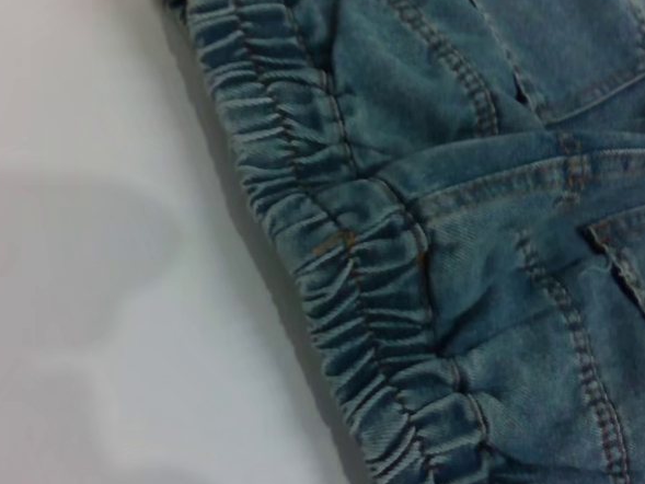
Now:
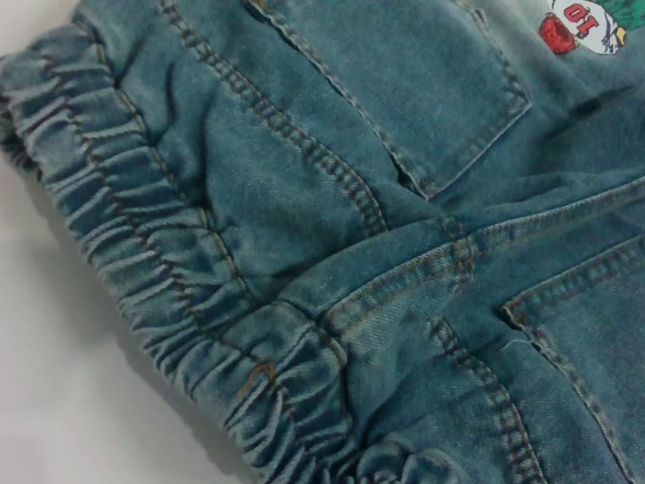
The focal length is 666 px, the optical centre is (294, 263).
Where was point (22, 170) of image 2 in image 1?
[168, 10]
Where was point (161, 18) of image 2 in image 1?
out of view
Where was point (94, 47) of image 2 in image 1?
out of view
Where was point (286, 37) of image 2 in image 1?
out of view
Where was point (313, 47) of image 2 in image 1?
out of view
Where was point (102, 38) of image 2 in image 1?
out of view
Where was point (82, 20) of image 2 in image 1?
out of view
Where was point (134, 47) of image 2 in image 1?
out of view
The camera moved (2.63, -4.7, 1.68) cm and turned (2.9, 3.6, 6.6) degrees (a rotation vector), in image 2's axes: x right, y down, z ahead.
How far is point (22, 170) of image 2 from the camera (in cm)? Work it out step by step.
Same point in image 1: (168, 10)
Lens distortion: small
Corrected for the turn = (168, 10) rotated by (-2.9, -3.6, -6.6) degrees = (100, 63)
Disparity in y = 63 − 170 = -107 px
Pixels from centre = 63 − 263 = -200 px
Depth = (focal length × move down − pixels from centre × move ahead) ÷ disparity = (666 × (-4.7) − (-200) × 1.68) ÷ (-107) = (-3130.2 − (-336)) ÷ (-107) = -2794.2 ÷ (-107) = 26.1 cm
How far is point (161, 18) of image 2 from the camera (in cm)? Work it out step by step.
Same point in image 1: out of view, so can't triangulate
Estimated depth ≈ 28.6 cm
